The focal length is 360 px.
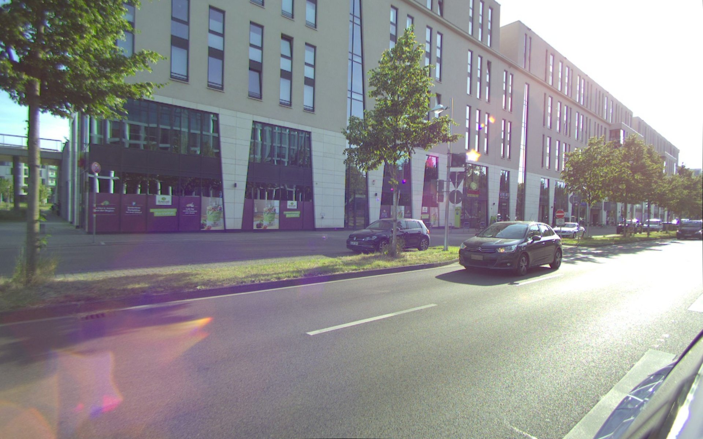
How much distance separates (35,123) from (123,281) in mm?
3072

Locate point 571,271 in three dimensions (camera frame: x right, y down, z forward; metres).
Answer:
(6.50, 1.58, 10.52)

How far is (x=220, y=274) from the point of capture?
26.1 feet

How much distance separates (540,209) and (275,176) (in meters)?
41.7

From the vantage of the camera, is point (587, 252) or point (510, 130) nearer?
point (587, 252)

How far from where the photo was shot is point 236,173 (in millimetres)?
22206

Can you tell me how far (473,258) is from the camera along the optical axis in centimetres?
1060

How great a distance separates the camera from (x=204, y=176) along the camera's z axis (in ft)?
69.2

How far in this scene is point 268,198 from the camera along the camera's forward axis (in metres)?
23.9

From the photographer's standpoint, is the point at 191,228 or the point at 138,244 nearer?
the point at 138,244

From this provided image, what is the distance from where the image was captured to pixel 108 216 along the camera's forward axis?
18143 mm

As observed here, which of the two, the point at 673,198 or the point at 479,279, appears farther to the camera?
the point at 673,198

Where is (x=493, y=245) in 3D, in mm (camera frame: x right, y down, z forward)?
(4041, 798, 10038)

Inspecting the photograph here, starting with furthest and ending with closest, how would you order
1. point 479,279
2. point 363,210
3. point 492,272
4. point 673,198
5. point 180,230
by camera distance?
point 673,198 → point 363,210 → point 180,230 → point 492,272 → point 479,279

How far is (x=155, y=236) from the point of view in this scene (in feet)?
58.8

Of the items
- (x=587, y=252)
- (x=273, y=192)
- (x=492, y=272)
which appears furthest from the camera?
(x=273, y=192)

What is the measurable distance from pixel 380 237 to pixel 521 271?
5.76m

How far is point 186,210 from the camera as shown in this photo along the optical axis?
20.5m

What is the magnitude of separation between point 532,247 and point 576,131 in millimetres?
60181

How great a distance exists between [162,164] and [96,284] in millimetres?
14704

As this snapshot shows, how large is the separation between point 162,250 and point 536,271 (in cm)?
1289

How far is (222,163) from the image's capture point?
21615mm

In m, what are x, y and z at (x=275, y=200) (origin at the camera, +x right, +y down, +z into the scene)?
(-4.75, -0.94, 24.13)
